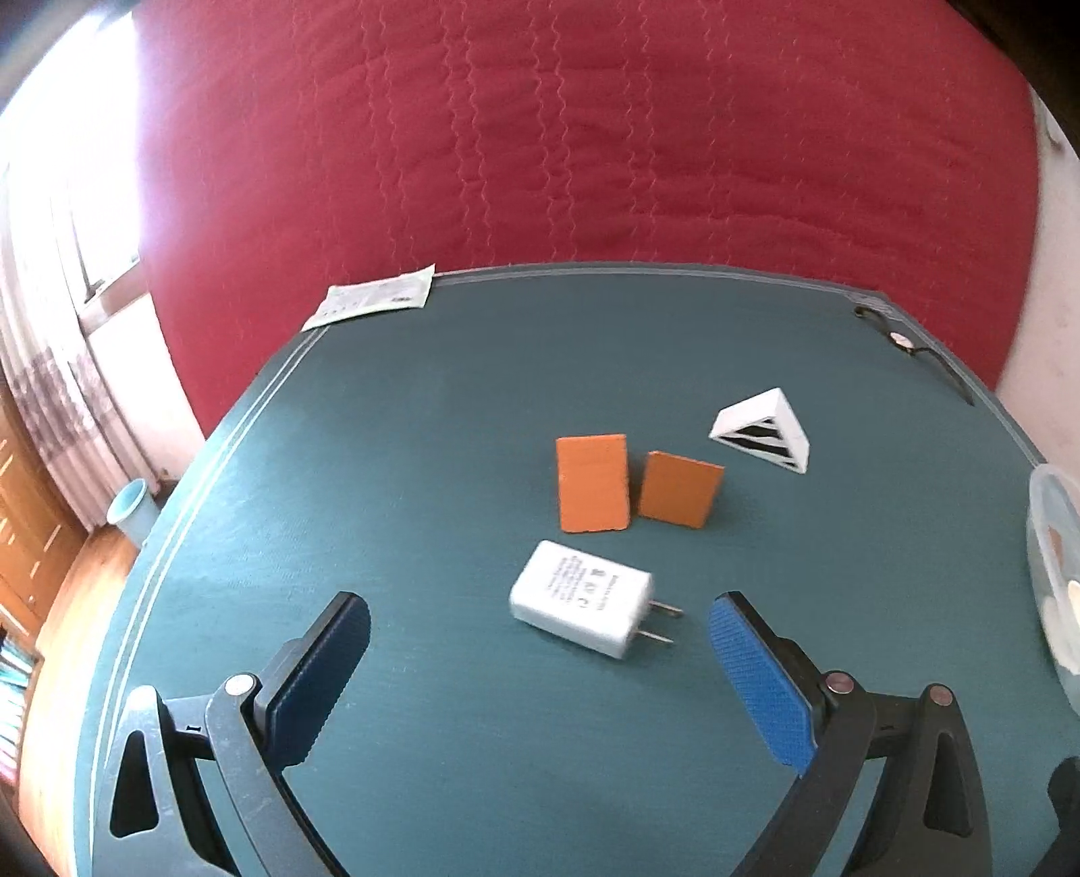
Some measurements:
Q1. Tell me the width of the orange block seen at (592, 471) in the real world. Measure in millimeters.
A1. Close to 30 mm.

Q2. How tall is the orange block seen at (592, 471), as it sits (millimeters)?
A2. It's 28 mm tall.

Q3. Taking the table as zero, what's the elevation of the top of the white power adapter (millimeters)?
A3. Its top is 22 mm up.

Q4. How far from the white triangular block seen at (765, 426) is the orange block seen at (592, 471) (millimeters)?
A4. Just about 94 mm.

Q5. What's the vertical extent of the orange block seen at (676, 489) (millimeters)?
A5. It's 36 mm tall.

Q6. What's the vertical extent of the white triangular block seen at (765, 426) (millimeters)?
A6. Its top is 28 mm up.

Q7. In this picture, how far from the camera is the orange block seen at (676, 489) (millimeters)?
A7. Looks like 163 mm.

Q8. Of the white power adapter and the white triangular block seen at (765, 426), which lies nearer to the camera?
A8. The white power adapter, by the look of it.

